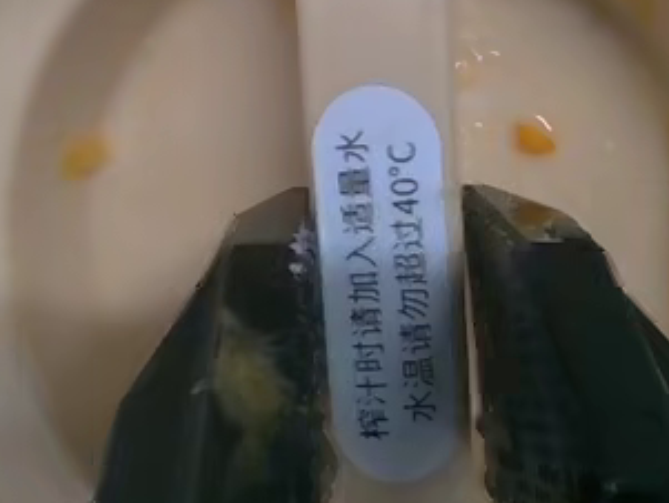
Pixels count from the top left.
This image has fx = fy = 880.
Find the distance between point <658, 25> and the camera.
Approximately 10.4 centimeters
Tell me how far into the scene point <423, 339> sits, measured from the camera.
Approximately 9.2 centimeters
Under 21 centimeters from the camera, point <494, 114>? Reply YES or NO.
YES
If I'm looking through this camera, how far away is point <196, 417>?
Approximately 6.6 centimeters
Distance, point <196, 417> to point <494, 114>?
Approximately 5.9 centimeters
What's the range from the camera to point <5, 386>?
Approximately 10.4 centimeters
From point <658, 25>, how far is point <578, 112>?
Approximately 1.4 centimeters
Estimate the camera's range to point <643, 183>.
Approximately 11.0 centimeters
